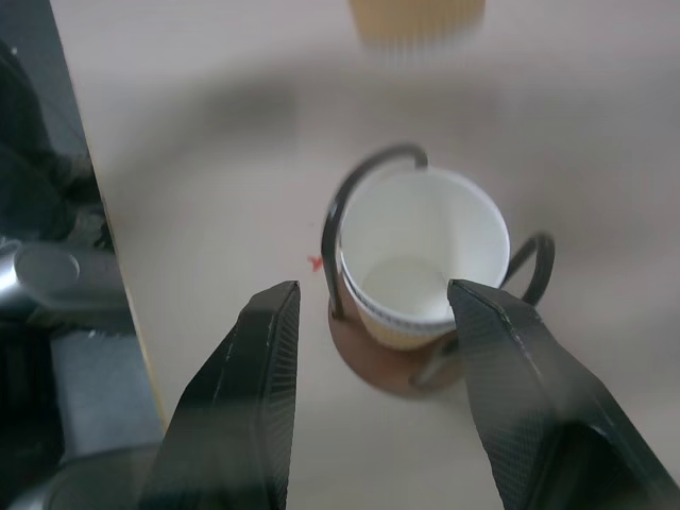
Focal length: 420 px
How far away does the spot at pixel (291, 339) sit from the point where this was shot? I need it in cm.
roughly 8 centimeters
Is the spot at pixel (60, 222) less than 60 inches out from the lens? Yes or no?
yes
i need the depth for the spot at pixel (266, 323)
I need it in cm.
roughly 7 centimeters
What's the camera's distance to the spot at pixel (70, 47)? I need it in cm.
roughly 39 centimeters
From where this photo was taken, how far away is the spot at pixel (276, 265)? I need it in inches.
roughly 12 inches
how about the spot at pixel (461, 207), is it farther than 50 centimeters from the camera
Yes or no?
no
